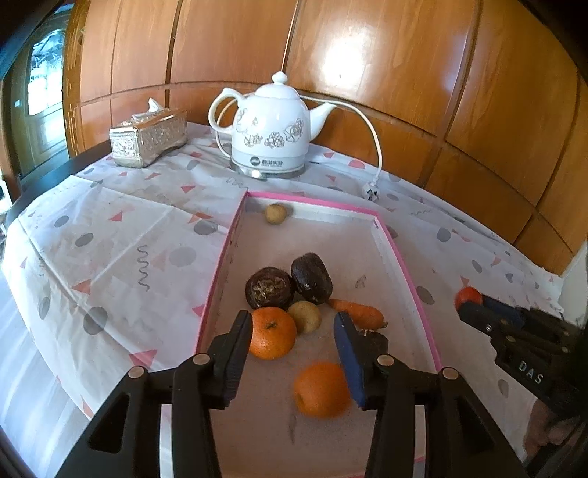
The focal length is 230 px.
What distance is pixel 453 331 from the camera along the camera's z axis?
207 mm

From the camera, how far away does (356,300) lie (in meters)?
0.216

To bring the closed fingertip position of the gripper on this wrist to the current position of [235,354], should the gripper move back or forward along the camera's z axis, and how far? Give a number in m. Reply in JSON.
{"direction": "back", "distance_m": 0.052}

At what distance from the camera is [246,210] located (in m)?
0.284

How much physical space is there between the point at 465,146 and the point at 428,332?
1.525ft

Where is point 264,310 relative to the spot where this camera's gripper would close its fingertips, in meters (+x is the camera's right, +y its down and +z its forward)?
(-0.019, 0.004, 0.025)

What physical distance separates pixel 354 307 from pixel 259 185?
245 millimetres

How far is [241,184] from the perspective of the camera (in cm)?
33.3

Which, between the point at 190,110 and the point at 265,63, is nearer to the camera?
the point at 265,63

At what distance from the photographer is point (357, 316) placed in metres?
0.187

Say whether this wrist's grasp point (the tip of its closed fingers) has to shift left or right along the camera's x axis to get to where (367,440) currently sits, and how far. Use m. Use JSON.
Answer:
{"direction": "right", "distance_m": 0.056}

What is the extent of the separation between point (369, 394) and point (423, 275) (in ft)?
0.834

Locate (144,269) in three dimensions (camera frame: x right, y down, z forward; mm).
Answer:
(-154, 14, 199)

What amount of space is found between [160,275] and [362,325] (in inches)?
7.79

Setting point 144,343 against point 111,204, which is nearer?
point 144,343

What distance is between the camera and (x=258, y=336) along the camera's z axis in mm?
140

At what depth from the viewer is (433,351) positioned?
15.2cm

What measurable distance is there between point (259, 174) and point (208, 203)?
12.5cm

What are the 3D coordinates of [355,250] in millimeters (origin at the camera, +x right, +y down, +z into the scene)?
(79, -7, 273)

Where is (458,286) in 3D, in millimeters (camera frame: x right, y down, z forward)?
(252, 47, 272)

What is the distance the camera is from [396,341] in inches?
7.37

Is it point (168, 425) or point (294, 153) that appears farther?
point (294, 153)

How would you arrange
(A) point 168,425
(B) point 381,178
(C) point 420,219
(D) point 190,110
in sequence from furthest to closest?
(D) point 190,110 > (B) point 381,178 > (C) point 420,219 > (A) point 168,425

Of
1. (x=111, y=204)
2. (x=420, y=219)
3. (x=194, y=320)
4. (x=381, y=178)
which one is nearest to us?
(x=194, y=320)

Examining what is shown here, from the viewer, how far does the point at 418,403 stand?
0.060 m

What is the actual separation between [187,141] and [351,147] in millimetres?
403

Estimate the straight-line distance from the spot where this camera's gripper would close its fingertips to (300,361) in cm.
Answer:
5.7
